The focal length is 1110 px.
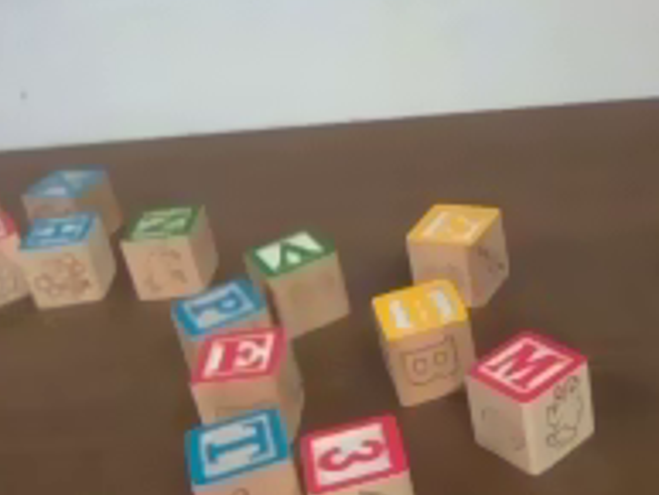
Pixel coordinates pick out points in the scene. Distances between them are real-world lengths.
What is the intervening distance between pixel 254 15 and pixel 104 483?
307mm

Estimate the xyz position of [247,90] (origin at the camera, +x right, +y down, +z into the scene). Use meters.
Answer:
(-0.043, -0.090, 0.655)

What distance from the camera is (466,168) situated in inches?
22.47

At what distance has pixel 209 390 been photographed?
396 mm

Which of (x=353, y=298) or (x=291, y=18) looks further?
(x=291, y=18)

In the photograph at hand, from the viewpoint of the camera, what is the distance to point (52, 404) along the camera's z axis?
46.0cm

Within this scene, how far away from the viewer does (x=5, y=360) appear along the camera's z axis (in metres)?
0.496

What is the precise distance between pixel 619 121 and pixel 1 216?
0.312 meters

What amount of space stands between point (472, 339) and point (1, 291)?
22.4 cm

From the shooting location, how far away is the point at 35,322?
52.0cm

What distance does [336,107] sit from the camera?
649mm

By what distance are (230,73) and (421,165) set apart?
13.6cm

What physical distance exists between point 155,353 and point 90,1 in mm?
256

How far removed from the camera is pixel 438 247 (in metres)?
0.447

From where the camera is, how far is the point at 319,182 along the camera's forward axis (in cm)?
58.7

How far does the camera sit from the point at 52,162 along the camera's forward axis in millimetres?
685

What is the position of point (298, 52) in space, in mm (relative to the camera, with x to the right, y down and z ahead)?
(-14, -110, 636)

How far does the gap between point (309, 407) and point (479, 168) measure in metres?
0.195

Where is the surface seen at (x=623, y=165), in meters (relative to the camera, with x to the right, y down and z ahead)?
(0.148, -0.041, 0.540)
